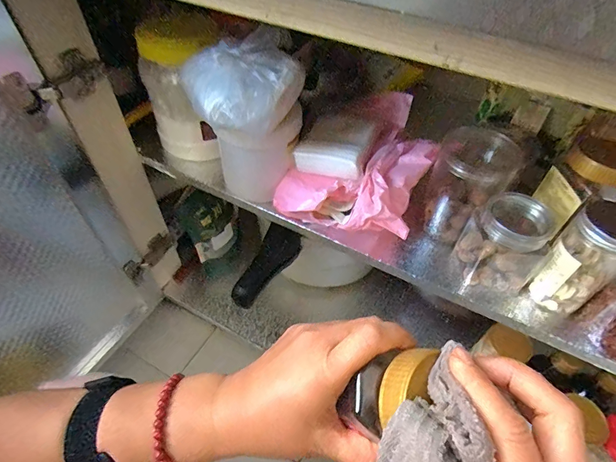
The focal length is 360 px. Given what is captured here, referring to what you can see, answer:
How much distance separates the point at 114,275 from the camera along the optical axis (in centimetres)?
82.9

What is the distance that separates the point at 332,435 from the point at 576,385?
51.5 centimetres

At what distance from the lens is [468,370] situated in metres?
0.187

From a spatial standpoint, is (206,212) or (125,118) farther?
(206,212)

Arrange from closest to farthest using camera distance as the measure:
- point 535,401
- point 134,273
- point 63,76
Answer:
point 535,401 < point 63,76 < point 134,273

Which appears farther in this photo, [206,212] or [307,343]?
[206,212]

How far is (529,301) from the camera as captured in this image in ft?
1.358

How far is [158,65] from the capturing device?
46.8 cm

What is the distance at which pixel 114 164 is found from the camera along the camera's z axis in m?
0.585

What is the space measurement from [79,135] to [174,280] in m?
0.359

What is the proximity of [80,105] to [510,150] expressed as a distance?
533mm

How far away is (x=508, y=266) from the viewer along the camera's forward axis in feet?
1.409

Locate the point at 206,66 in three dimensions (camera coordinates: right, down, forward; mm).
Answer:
(-106, -172, 378)

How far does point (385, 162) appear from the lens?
1.495 ft

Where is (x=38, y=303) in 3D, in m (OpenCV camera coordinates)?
(-0.563, 0.152, 0.758)

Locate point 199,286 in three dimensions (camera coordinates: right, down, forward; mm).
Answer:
(-226, 115, 758)

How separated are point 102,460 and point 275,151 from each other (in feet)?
1.089

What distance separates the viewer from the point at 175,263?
75.5 cm

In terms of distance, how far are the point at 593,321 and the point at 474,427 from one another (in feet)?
1.033

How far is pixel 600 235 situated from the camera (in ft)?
1.107

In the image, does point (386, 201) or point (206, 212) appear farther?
point (206, 212)

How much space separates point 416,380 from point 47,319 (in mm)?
854

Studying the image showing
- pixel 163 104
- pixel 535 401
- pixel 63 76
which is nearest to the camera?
pixel 535 401
